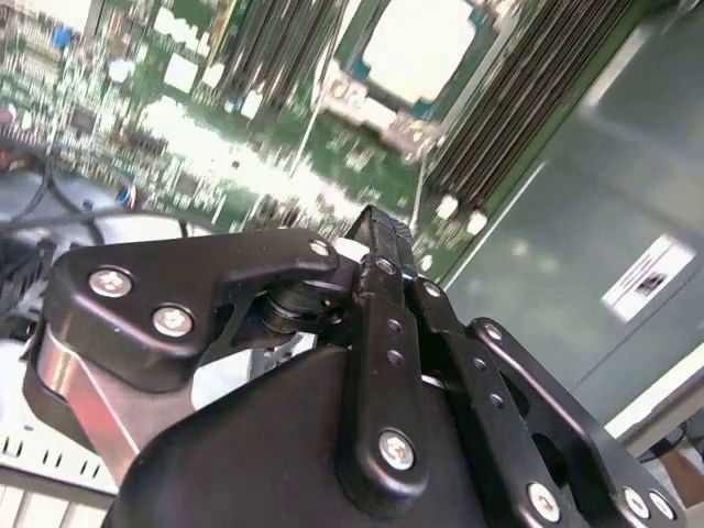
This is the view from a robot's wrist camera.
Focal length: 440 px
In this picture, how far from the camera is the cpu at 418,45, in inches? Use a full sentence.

Relative to the camera, the cpu at 418,45 sits at a depth of 8.2 inches.

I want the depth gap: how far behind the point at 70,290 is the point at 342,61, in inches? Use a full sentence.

How much farther the point at 342,61 is than the point at 70,290 from the camera: 5.8 inches.

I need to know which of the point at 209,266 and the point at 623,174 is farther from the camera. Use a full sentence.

Of the point at 209,266 and the point at 623,174, the more remote from the camera is the point at 623,174.

